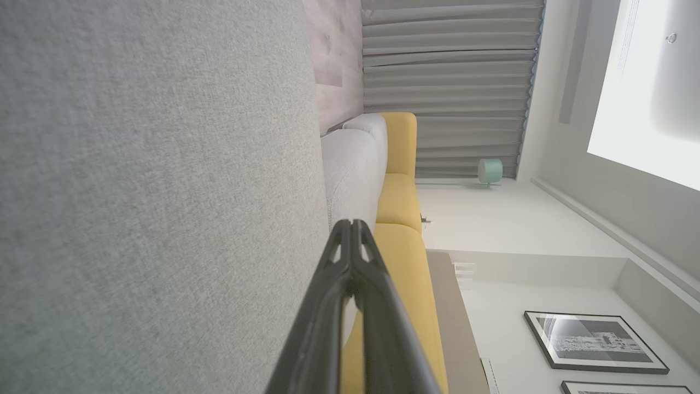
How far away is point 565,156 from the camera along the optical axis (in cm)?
293.6

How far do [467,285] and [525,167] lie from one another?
2.348 meters

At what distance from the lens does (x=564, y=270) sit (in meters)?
1.916

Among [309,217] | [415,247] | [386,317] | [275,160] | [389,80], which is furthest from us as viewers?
[389,80]

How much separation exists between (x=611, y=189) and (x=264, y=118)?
317.2 centimetres

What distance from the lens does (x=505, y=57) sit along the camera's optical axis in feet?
10.110

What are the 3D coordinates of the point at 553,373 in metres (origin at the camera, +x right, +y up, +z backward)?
(1.083, -0.877, -1.362)

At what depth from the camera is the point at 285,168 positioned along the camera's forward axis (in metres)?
0.255

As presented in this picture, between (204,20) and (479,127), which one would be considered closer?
(204,20)

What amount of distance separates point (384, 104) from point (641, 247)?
289.5 cm

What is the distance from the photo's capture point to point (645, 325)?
5.176ft

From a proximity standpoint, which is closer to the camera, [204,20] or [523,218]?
[204,20]

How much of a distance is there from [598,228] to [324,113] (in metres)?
2.483

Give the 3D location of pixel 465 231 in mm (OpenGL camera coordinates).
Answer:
(987, -197, -2281)

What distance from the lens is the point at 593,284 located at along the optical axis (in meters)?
1.921

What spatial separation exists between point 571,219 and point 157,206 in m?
3.147

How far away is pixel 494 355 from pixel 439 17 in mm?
3417

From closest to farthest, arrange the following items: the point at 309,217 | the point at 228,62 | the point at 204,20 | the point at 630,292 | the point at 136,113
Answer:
the point at 136,113, the point at 204,20, the point at 228,62, the point at 309,217, the point at 630,292

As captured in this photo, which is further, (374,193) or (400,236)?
(400,236)

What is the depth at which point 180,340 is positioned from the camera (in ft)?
0.455

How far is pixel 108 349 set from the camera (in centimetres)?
10.4

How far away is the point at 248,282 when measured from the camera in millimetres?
195

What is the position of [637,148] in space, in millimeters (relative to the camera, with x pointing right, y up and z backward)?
(2309, 486, -2022)
